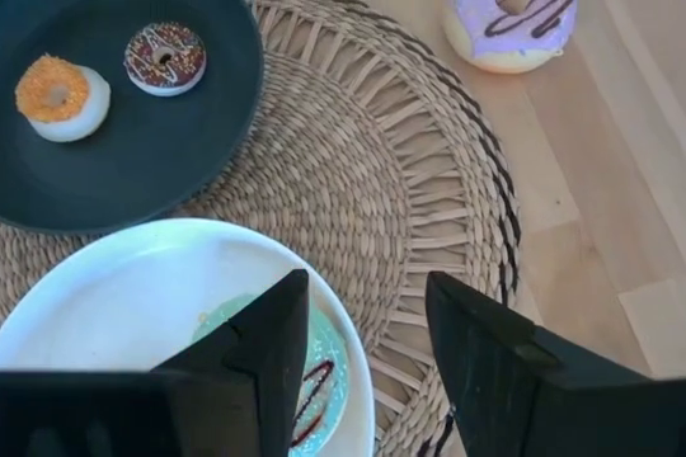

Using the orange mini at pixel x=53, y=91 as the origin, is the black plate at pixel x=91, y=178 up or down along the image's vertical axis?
down
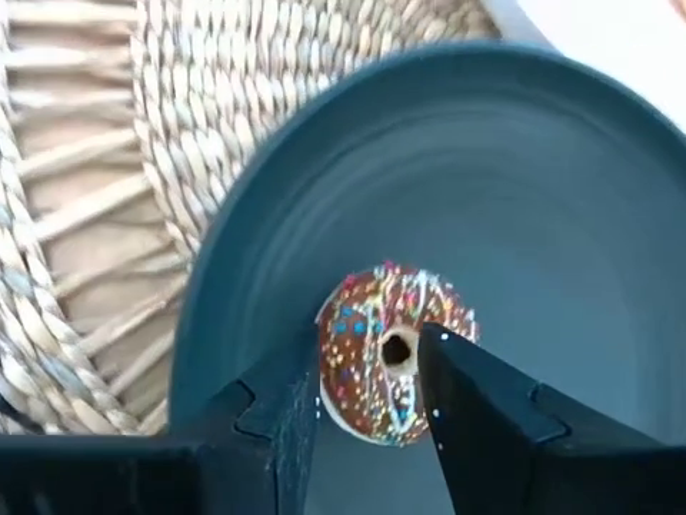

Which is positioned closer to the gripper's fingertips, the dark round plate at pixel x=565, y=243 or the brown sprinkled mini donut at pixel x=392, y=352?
the brown sprinkled mini donut
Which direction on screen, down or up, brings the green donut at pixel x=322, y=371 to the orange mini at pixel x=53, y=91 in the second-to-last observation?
up
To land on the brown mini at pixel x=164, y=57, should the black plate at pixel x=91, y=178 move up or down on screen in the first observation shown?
up
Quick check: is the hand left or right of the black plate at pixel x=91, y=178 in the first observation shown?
right
